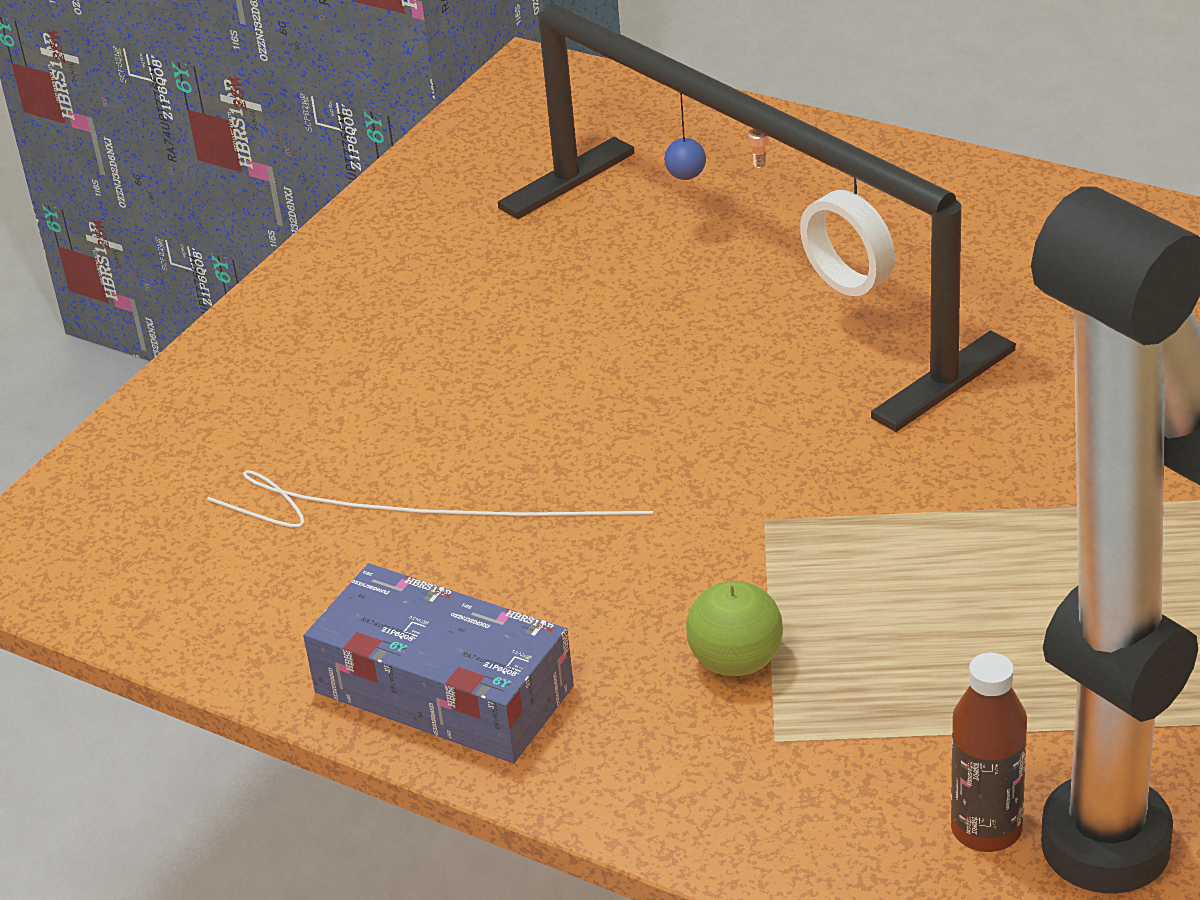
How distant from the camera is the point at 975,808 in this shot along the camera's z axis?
5.966 feet

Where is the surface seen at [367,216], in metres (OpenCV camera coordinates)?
(-0.234, -0.235, 2.556)

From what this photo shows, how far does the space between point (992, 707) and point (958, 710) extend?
3.1cm

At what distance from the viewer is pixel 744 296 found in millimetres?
2401

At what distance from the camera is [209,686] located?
2040 mm

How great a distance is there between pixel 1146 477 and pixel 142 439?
1.045 metres

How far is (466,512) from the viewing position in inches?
85.85

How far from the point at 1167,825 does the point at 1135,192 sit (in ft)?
2.842

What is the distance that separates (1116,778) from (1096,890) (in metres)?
0.098

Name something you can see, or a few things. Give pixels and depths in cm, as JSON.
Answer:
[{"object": "box", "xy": [440, 661], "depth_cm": 195.0}, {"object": "bolt", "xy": [758, 147], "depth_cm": 230.0}]

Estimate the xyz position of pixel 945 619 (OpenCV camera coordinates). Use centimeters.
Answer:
(27.7, 13.6, 203.5)

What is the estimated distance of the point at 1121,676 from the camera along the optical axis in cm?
167.2

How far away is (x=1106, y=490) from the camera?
5.191 ft

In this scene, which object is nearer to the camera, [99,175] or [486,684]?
[486,684]

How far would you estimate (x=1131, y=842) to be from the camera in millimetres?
1795

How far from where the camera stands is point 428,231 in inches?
99.49

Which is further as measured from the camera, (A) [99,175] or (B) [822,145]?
(A) [99,175]

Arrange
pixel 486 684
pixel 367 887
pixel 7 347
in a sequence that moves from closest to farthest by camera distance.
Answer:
pixel 486 684, pixel 367 887, pixel 7 347
